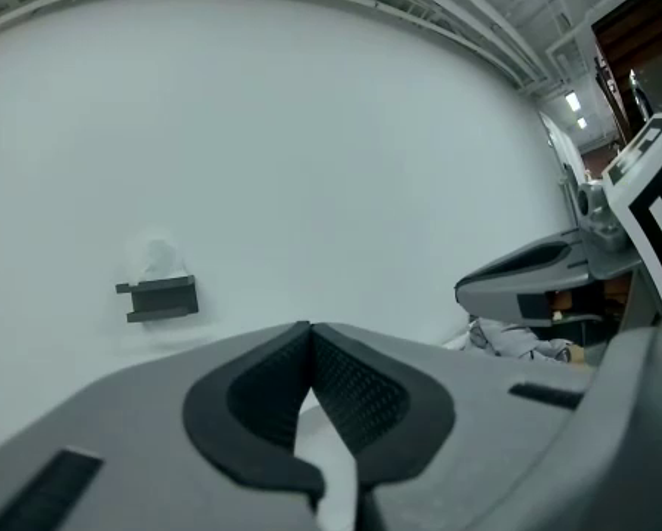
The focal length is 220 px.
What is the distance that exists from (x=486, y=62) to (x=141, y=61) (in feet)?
10.044

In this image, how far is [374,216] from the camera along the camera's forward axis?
774 mm

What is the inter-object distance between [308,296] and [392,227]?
39.8cm

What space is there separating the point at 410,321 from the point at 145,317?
2.645 feet

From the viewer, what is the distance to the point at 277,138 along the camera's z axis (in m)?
0.640

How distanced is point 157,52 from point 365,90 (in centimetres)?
90.7

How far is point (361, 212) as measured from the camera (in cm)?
75.3

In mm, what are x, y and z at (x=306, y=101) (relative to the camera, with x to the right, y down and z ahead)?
(-84, -614, 691)

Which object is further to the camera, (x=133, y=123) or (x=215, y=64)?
(x=215, y=64)

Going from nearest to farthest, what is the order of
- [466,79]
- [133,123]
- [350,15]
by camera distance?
[133,123]
[350,15]
[466,79]

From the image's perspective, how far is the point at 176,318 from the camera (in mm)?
514

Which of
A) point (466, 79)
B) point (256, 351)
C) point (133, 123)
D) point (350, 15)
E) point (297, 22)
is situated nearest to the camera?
point (256, 351)

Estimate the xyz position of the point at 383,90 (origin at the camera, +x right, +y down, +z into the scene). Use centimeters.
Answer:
(27.6, -82.6, 86.3)

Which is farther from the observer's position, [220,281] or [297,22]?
[297,22]

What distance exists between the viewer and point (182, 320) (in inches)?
20.52

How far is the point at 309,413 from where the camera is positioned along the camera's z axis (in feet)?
1.454

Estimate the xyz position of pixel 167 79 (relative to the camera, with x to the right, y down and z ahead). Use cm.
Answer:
(-56.3, -61.8, 47.6)

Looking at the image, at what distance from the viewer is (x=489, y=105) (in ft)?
4.558

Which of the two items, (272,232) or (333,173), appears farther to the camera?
(333,173)

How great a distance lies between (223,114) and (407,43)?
1.424m

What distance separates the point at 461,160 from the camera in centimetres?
105.3

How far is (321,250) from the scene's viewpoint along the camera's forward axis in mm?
686

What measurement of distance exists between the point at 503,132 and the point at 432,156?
1.194m
